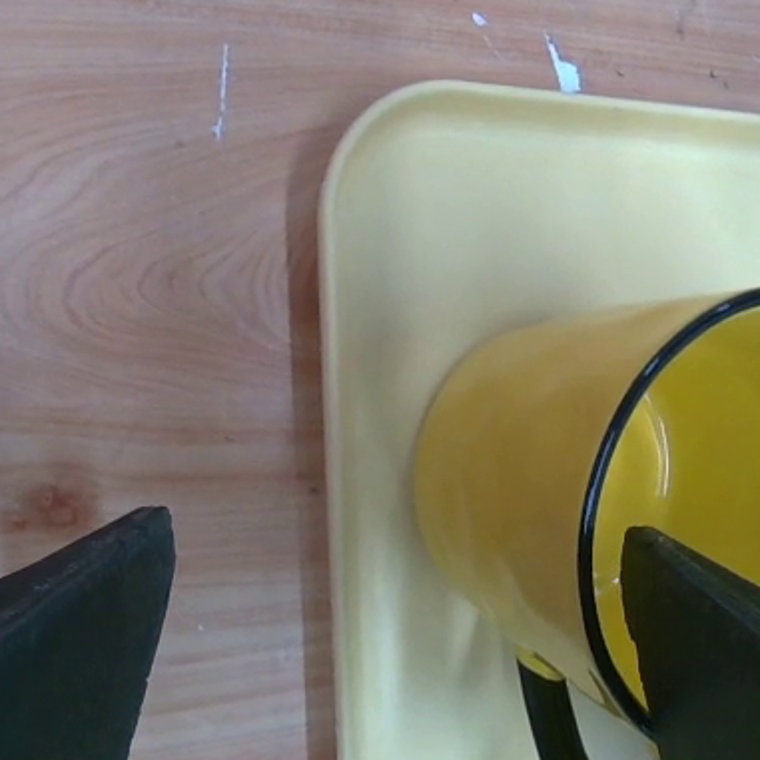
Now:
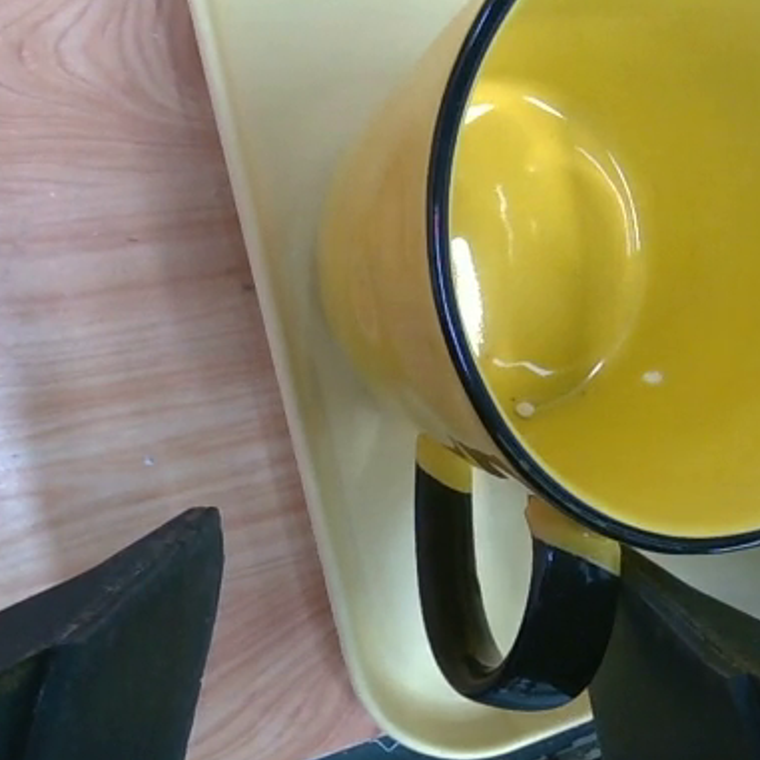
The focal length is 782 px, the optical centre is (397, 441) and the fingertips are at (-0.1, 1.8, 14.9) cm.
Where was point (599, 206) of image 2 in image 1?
[641, 459]
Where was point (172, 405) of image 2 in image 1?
[230, 582]
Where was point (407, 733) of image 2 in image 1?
out of view
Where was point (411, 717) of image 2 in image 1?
out of view
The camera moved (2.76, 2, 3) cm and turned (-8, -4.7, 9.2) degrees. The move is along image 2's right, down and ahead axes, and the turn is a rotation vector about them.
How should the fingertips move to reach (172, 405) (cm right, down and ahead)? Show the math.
Same point in image 1: (230, 582)
Lens distortion: small
Without the rotation = (230, 582) rotated by (8, 4.7, -9.2) degrees = (313, 490)
Parallax in x = 313 - 172 = 141 px
Pixels from centre = 313 - 397 = -84 px
Depth = (focal length · move right - pixels from centre · move ahead) / parallax = (782 · 2.76 - (-84) · 3) / 141 = (2158.32 - (-252)) / 141 = 2410.32 / 141 = 17.1 cm
Right of the camera = (x - centre x) · depth / focal length = (172 - 397) · 17.1 / 782 = -4.9 cm
Down from the camera = (y - centre y) · depth / focal length = (405 - 441) · 17.1 / 782 = -0.8 cm
From the fingertips = (right, down, depth) - fingertips = (-4.9, -0.8, 17.1) - (-0.1, 1.8, 14.9) = (-4.8, -2.6, 2.2) cm
Would the fingertips close on that exact spot? no
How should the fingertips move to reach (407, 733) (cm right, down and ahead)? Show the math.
Same point in image 1: out of view, so can't triangulate
Depth by eye ≈ 18.2 cm
Right of the camera = (x - centre x) · depth / focal length = (407 - 397) · 18.2 / 782 = 0.2 cm
Down from the camera = (y - centre y) · depth / focal length = (733 - 441) · 18.2 / 782 = 6.8 cm
From the fingertips = (right, down, depth) - fingertips = (0.2, 6.8, 18.2) - (-0.1, 1.8, 14.9) = (0.3, 5.0, 3.3) cm
Would the fingertips close on that exact spot? no
